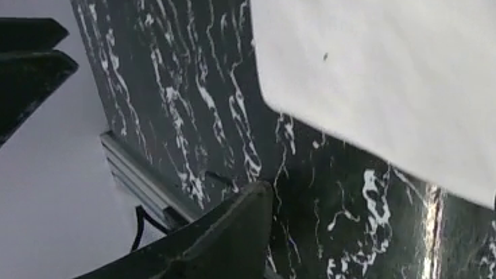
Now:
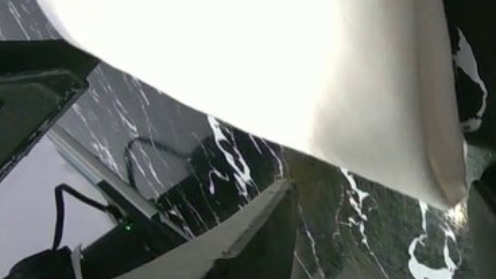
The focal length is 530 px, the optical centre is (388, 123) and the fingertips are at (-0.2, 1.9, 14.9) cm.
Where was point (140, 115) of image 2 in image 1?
[276, 159]
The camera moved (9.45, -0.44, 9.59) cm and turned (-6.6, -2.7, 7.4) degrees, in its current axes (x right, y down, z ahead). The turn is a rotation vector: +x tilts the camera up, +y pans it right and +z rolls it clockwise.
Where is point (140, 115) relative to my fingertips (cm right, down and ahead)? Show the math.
Match in image 1: (276, 159)
Lens distortion: small
With the camera's turn undone = (276, 159) rotated by (6.6, 2.7, -7.4) degrees = (304, 110)
Parallax in x = 304 - 140 = 164 px
Pixels from centre = 304 - 388 = -84 px
Depth = (focal length * move right - pixels from centre * move ahead) / parallax = (530 * 9.45 - (-84) * 9.59) / 164 = (5008.5 - (-805.56)) / 164 = 5814.06 / 164 = 35.5 cm
Right of the camera = (x - centre x) * depth / focal length = (140 - 388) * 35.5 / 530 = -16.6 cm
Down from the camera = (y - centre y) * depth / focal length = (115 - 123) * 35.5 / 530 = -0.5 cm
From the fingertips = (right, down, depth) - fingertips = (-16.6, -0.5, 35.5) - (-0.2, 1.9, 14.9) = (-16.4, -2.4, 20.6) cm
Between the fingers? no
